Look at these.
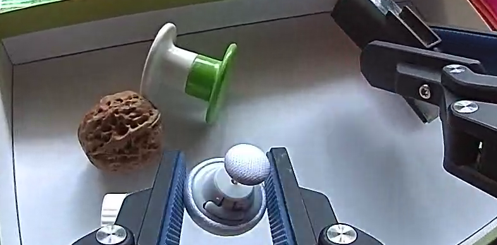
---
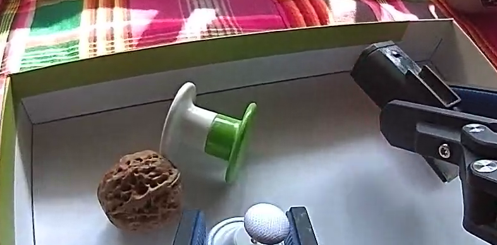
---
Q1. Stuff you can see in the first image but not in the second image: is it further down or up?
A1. Down.

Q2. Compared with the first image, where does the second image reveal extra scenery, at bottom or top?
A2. Top.

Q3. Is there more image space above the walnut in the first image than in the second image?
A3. No.

